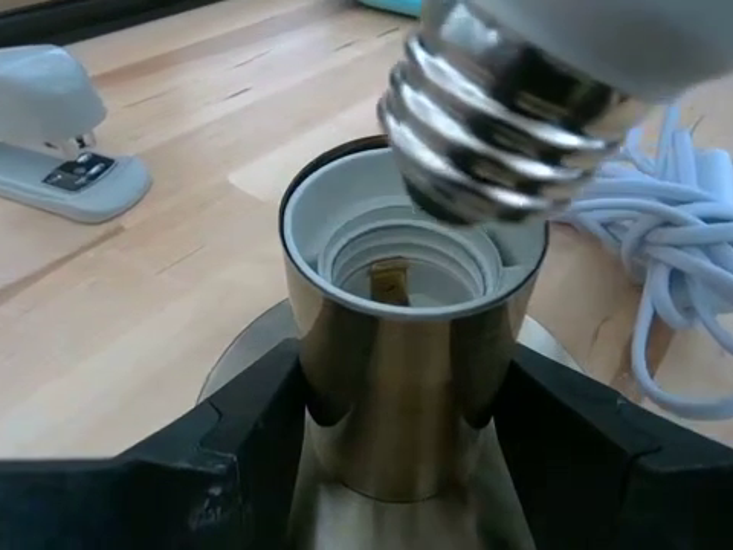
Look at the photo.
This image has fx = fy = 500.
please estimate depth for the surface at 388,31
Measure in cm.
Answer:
33.9
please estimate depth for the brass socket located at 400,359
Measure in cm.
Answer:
7.2
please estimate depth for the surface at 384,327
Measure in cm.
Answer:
6.8
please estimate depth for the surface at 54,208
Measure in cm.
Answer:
18.4
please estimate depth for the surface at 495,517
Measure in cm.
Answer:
10.5
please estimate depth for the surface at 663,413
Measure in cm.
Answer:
13.5
